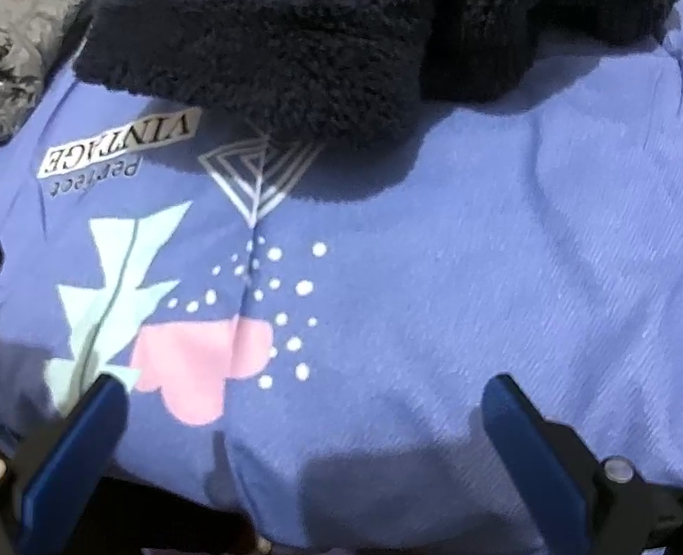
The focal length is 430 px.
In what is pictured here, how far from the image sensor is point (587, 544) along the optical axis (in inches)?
2.23

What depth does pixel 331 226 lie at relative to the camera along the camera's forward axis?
17.8cm

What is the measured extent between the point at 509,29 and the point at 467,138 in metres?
0.058

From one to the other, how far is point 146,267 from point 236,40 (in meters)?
0.125

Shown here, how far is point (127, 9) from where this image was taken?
7.15 inches

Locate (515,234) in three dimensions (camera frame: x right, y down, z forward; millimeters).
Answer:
(62, -15, 144)

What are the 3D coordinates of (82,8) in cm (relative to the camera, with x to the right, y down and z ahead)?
(-37.8, -40.5, 46.0)

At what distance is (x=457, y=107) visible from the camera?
0.188 m

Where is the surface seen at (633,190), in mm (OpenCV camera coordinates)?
(108, -30, 128)

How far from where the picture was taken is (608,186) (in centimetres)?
13.4

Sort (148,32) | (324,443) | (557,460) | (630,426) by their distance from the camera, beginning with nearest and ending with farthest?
(557,460), (630,426), (324,443), (148,32)

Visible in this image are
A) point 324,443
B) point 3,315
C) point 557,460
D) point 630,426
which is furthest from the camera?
point 3,315

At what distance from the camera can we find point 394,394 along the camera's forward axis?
0.451 ft

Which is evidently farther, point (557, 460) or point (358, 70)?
point (358, 70)

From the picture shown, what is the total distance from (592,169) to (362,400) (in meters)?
0.121

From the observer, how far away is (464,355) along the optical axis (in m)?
0.135

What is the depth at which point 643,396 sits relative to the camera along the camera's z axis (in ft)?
0.350

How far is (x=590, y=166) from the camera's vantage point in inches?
5.54

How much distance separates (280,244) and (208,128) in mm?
122

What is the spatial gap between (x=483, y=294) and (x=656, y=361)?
0.214 feet

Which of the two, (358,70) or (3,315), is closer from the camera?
(358,70)

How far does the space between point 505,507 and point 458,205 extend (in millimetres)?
110
